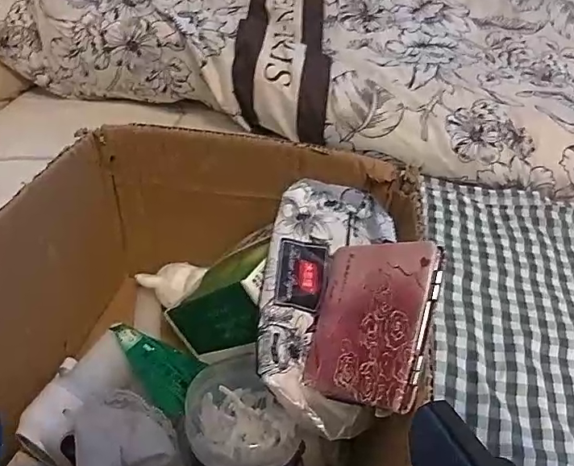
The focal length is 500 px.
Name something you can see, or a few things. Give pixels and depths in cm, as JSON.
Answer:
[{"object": "red embossed wallet", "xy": [373, 326], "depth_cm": 20.5}]

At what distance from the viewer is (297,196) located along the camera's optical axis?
269 mm

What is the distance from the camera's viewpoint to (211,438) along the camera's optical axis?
0.23 metres

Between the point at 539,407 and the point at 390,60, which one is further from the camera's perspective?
the point at 390,60

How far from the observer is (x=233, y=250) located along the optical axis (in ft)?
1.14

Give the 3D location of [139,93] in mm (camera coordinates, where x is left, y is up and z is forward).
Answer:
(206, 204, 673)

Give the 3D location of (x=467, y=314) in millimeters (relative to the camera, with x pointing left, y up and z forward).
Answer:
(-158, -68, 408)

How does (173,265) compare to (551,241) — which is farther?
(551,241)

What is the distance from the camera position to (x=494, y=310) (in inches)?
16.28

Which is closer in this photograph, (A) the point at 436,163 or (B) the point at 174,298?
(B) the point at 174,298

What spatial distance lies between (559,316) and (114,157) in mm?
406

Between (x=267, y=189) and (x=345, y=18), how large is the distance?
1.698ft

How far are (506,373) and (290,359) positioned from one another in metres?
0.23

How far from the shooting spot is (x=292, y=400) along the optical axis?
0.695ft

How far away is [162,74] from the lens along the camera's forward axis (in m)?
0.62

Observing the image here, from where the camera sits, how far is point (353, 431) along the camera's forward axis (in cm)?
21.1

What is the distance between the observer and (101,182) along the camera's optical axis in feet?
1.08

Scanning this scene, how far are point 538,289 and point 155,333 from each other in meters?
0.36
